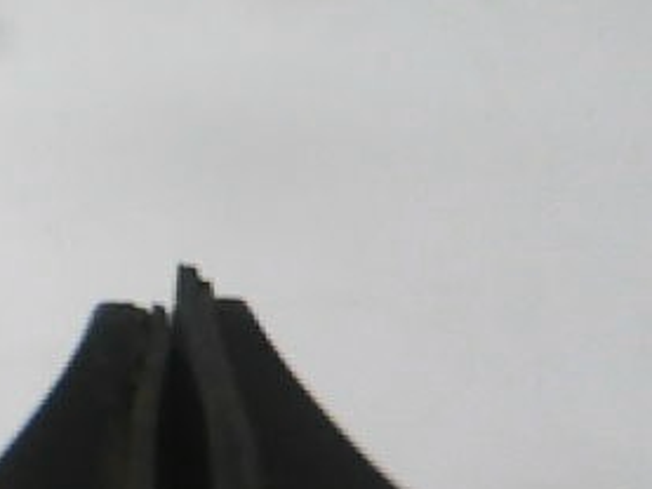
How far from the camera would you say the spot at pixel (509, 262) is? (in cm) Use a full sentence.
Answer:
The z-distance from the camera to the spot at pixel (509, 262) is 41.3 centimeters.
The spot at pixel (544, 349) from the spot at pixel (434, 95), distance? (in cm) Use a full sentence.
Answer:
The spot at pixel (544, 349) and the spot at pixel (434, 95) sit about 10.9 centimeters from each other.
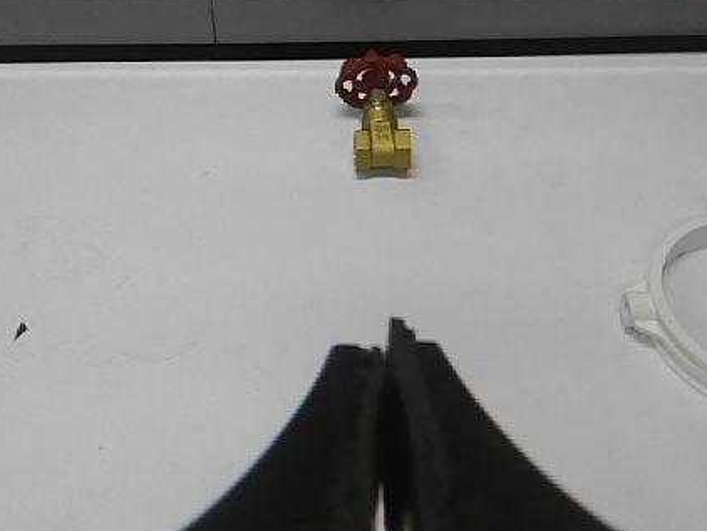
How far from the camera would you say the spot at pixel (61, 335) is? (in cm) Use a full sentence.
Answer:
The z-distance from the camera to the spot at pixel (61, 335) is 41.4 centimeters.
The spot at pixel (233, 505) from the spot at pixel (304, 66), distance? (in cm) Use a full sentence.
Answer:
The spot at pixel (233, 505) and the spot at pixel (304, 66) sit about 51.8 centimeters from each other.
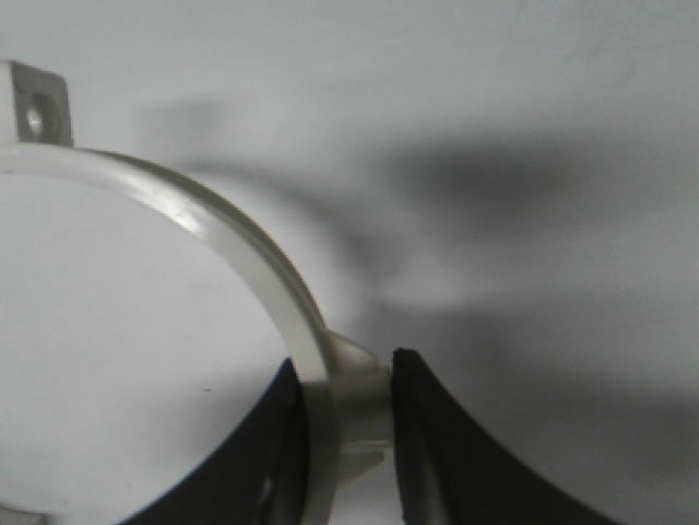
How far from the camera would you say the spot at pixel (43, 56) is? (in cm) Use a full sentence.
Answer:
The z-distance from the camera to the spot at pixel (43, 56) is 16.6 centimeters.
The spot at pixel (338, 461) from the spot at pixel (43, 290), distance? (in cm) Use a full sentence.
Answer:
The spot at pixel (338, 461) and the spot at pixel (43, 290) sit about 11.3 centimeters from each other.
